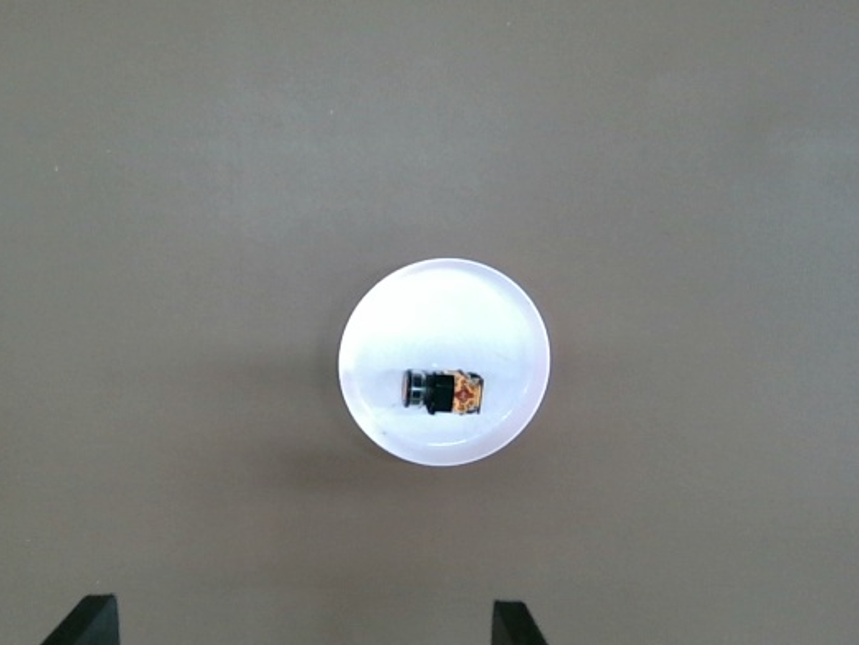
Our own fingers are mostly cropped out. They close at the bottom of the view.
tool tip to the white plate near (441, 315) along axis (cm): 41
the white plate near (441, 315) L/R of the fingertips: right
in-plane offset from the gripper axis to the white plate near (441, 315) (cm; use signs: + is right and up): [9, 7]
